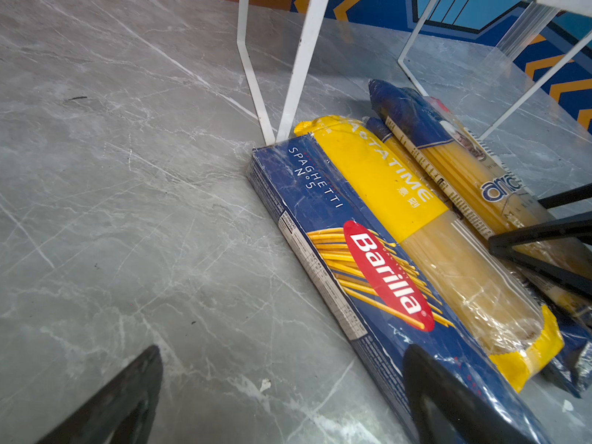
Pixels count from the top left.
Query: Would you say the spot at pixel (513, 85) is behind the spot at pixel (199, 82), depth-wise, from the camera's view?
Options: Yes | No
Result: Yes
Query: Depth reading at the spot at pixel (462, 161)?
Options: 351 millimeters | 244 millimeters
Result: 244 millimeters
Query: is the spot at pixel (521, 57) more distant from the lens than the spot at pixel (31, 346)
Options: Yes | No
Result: Yes
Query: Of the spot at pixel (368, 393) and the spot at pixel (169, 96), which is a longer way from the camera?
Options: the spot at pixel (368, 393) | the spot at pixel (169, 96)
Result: the spot at pixel (169, 96)
